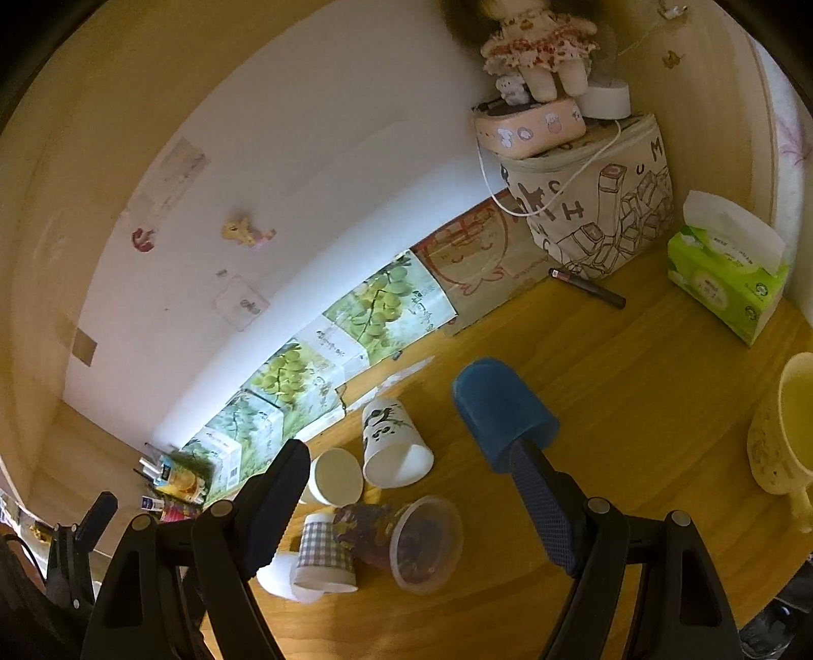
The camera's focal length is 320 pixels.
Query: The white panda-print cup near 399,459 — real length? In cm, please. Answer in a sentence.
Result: Measured along its longest side, the white panda-print cup near 399,459 is about 9.6 centimetres.
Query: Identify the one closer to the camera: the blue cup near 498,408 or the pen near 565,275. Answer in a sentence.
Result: In this photo, of the blue cup near 498,408 and the pen near 565,275, the one closer to the camera is the blue cup.
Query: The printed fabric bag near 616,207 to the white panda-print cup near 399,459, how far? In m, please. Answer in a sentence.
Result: Taking depth into account, the printed fabric bag near 616,207 and the white panda-print cup near 399,459 are 0.358 metres apart.
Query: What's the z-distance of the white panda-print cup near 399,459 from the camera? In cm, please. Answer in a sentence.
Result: Measured from the camera, the white panda-print cup near 399,459 is 31.3 centimetres away.
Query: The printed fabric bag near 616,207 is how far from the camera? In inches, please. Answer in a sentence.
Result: The camera sees the printed fabric bag near 616,207 at a depth of 10.0 inches.
